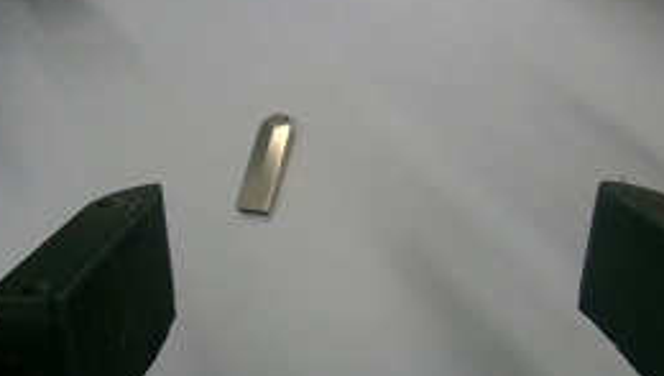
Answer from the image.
1. distance point (241, 267) and point (223, 78)
(A) 0.120 m (B) 0.083 m
(B) 0.083 m
2. I want to know how far point (261, 367) is from the camera.
(A) 0.344 m (B) 1.467 m (C) 0.166 m (D) 0.710 m
(C) 0.166 m
3. Give me the depth of point (435, 315).
(A) 0.160 m (B) 0.257 m (C) 0.412 m (D) 0.661 m
(A) 0.160 m
4. Point (443, 106): more than 0.4 m from the lens or not?
(A) No (B) Yes
(A) No
5. Need depth of point (271, 159) from the camera.
(A) 0.198 m (B) 0.638 m (C) 0.432 m (D) 0.292 m
(A) 0.198 m
6. Estimate how far from the lens point (619, 34) is.
(A) 0.189 m (B) 0.284 m (C) 0.083 m (D) 0.125 m
(A) 0.189 m
7. What's farther from the viewpoint: point (223, 78) or point (241, 267)?
(A) point (241, 267) (B) point (223, 78)
(B) point (223, 78)
